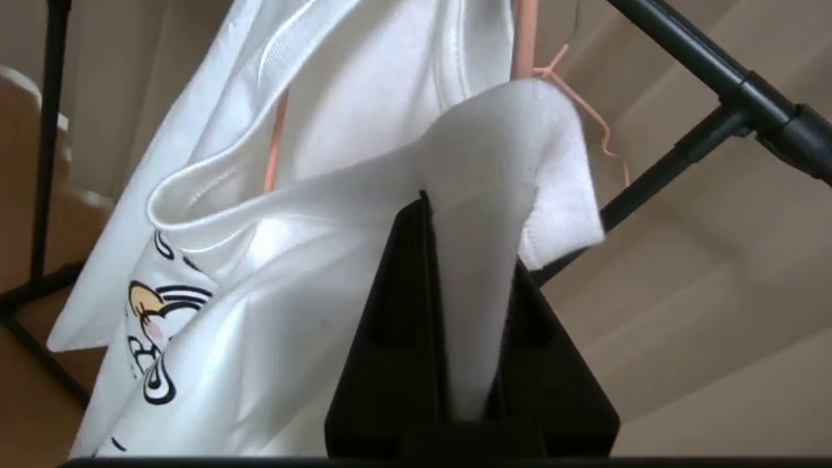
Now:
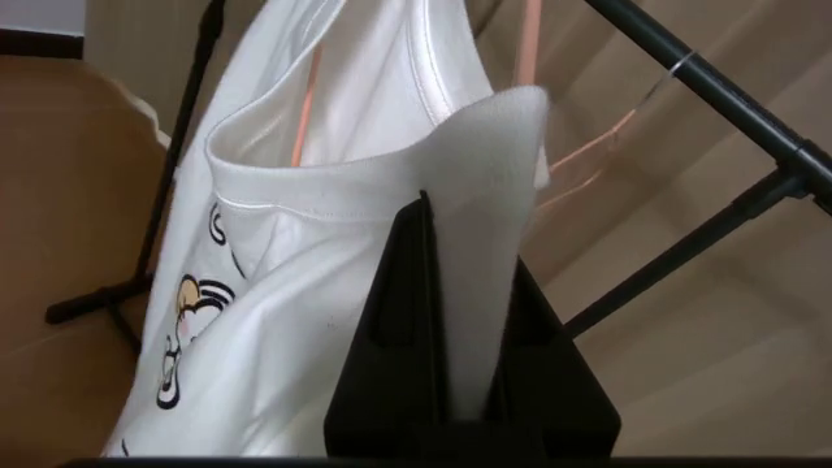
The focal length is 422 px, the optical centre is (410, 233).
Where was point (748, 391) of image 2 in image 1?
[684, 332]
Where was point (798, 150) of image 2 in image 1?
[743, 83]
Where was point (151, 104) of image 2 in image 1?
[25, 72]
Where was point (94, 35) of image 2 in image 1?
out of view
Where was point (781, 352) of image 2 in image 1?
[714, 292]
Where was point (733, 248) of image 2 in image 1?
[669, 193]
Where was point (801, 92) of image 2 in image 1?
[731, 25]
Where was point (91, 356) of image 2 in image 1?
out of view
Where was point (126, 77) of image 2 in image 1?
out of view
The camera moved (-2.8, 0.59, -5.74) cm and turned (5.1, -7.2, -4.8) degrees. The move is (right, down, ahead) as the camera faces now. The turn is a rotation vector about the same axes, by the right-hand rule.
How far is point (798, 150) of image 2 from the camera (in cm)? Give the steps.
Match in image 1: (743, 83)
Lens distortion: too large to triangulate
Depth by eye: about 33.6 cm
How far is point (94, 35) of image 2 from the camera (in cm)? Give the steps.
Match in image 1: out of view, so can't triangulate
Depth by eye: about 160.2 cm
